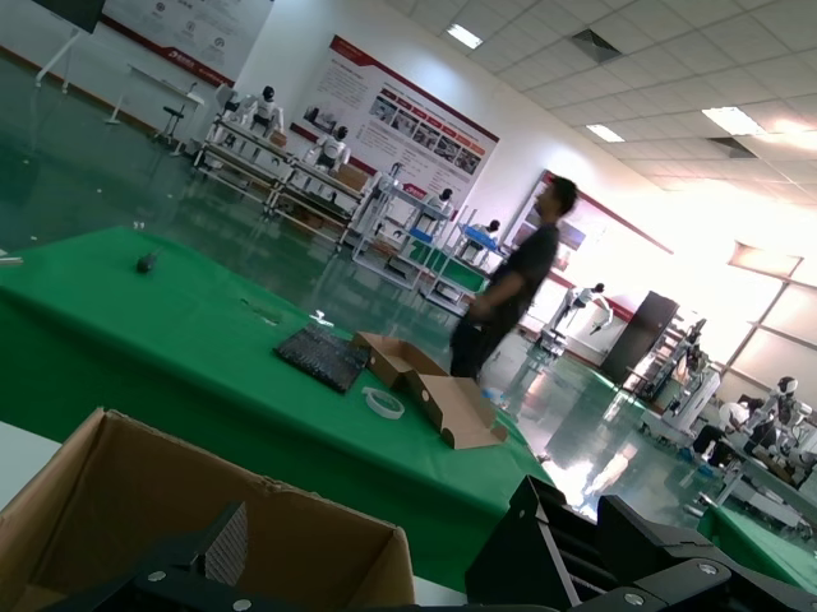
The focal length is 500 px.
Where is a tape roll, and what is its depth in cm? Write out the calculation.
Location: (381, 403)
Endpoints: (361, 393), (403, 414)
Apparent span = sqrt((403 - 361)^2 + (414 - 393)^2) = 47 px
True span ≈ 9.7 cm
Depth = focal length * true span / apparent span = 500 * 9.7 / 47 = 103.2 cm
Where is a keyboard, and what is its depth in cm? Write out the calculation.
Location: (326, 358)
Endpoints: (290, 335), (359, 375)
Apparent span = sqrt((359 - 290)^2 + (375 - 335)^2) = 80 px
True span ≈ 17.7 cm
Depth = focal length * true span / apparent span = 500 * 17.7 / 80 = 110.6 cm
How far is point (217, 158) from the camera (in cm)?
663.6
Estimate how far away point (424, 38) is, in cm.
730.8
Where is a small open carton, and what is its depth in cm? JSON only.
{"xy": [434, 397], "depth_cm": 113.3}
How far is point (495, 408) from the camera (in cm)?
140.5
